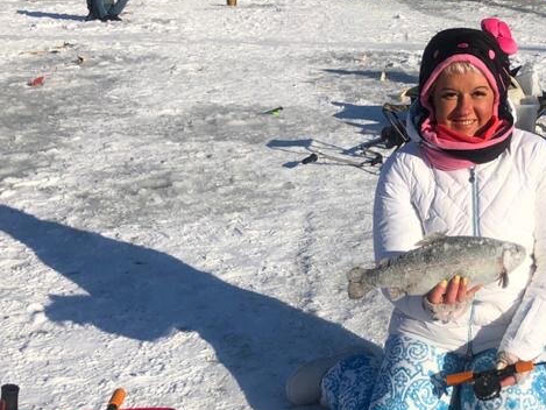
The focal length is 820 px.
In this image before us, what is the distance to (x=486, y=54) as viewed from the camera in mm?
2885

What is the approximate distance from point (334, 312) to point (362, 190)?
2.14 meters

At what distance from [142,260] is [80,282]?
43cm

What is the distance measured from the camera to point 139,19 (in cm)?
1819

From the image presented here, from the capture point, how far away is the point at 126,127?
892 cm

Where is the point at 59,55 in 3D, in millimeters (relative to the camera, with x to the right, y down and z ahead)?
(-3265, -2295, 13768)

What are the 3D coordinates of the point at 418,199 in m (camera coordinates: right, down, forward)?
(0.56, -0.02, 3.12)

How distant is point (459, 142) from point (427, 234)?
1.22 ft

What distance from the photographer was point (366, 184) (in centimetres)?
660

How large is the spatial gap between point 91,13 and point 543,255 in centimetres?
1611

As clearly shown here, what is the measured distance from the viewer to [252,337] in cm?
431

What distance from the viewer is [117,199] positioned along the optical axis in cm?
666

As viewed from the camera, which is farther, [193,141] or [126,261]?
[193,141]

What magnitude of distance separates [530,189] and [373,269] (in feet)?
2.24

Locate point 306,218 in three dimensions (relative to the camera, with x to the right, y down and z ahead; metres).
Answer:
(0.25, 0.10, 5.96)

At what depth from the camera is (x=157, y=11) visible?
64.4ft

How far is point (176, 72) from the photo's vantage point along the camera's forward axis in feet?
39.3

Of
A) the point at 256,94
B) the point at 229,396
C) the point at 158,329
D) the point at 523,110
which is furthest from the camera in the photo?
the point at 256,94

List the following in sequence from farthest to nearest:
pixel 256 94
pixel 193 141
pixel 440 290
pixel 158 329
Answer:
pixel 256 94 > pixel 193 141 > pixel 158 329 > pixel 440 290

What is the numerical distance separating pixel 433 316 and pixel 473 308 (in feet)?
0.57

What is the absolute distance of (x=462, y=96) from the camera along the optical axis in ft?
9.57

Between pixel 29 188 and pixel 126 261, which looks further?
pixel 29 188

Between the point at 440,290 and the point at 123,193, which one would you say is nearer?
the point at 440,290
